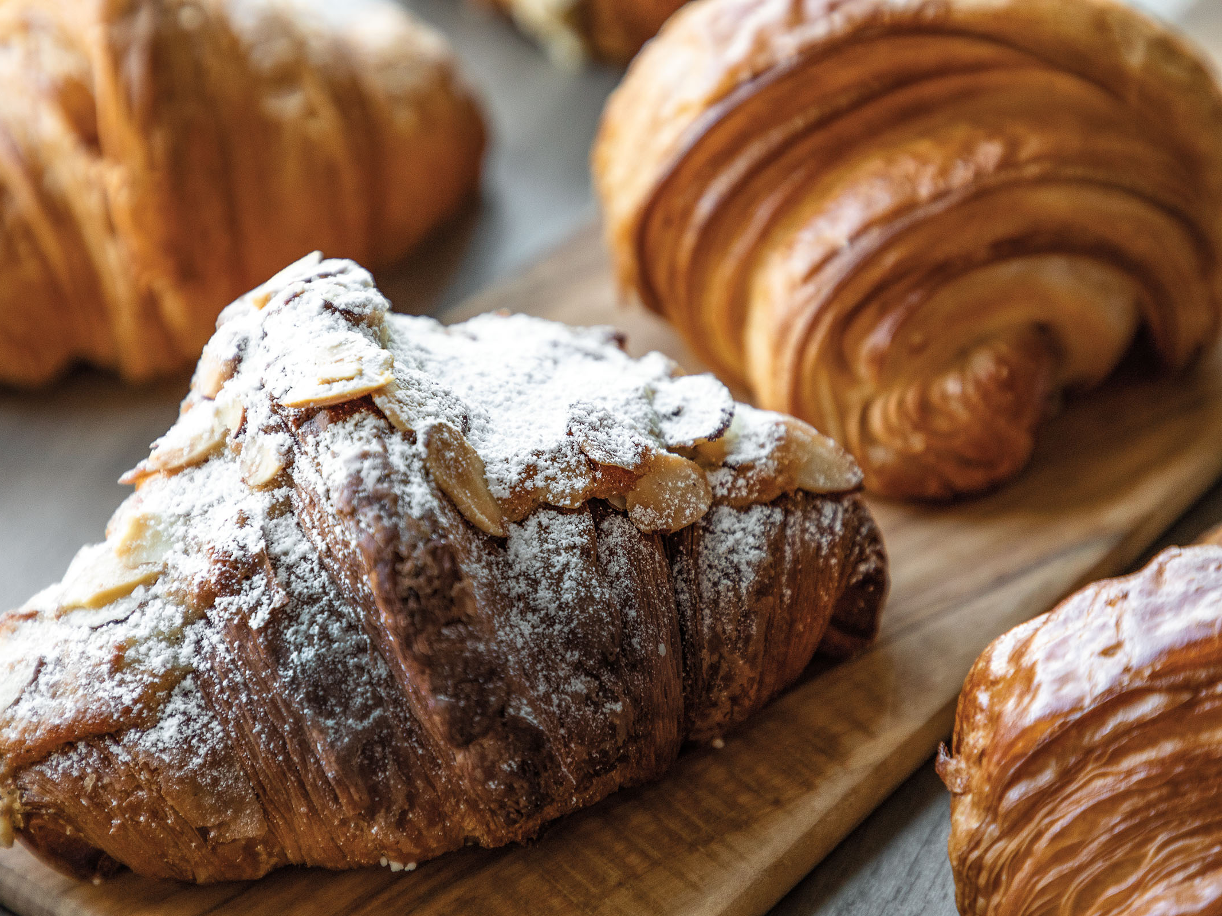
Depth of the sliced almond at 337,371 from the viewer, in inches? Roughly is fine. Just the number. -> 11
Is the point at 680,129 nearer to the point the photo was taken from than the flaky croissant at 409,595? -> nope
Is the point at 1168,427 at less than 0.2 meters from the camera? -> nope
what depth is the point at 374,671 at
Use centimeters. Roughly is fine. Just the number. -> 28
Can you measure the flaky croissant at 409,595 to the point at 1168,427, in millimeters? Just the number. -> 173
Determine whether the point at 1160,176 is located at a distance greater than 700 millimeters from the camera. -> nope
